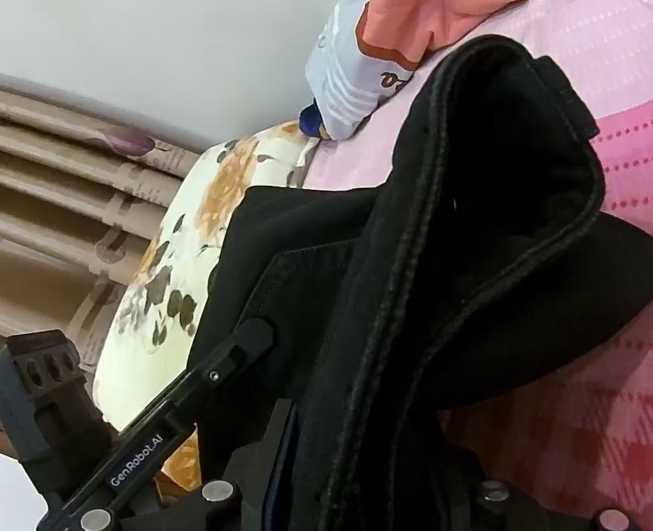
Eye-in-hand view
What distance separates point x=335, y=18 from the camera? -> Point x=335, y=18 has a depth from the camera of 474 millimeters.
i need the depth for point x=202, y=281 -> The depth at point x=202, y=281 is 621 millimeters.
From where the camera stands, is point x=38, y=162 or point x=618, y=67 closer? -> Of point x=38, y=162 and point x=618, y=67, the shallower in depth is point x=618, y=67.
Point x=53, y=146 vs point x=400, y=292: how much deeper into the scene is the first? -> Along the depth axis, point x=53, y=146 lies beyond point x=400, y=292 by 805 millimeters.
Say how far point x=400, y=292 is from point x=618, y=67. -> A straight line from point x=400, y=292 to point x=618, y=67 would be 206 millimeters long.
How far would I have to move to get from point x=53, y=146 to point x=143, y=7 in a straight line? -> In the real scene, point x=53, y=146 and point x=143, y=7 are separated by 502 millimeters, point to point.
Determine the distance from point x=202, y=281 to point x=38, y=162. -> As the crow flies, point x=202, y=281 to point x=38, y=162 is 695 millimeters.
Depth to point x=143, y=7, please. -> Relative to the camera, point x=143, y=7 sits at a depth of 585 millimeters.
